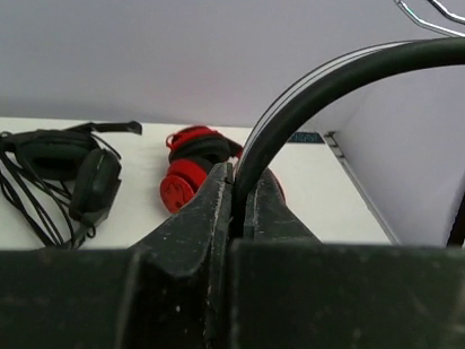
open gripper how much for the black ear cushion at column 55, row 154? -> About 0.078 meters across.
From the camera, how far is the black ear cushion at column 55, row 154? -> The camera is 0.509 meters from the black ear cushion at column 55, row 154.
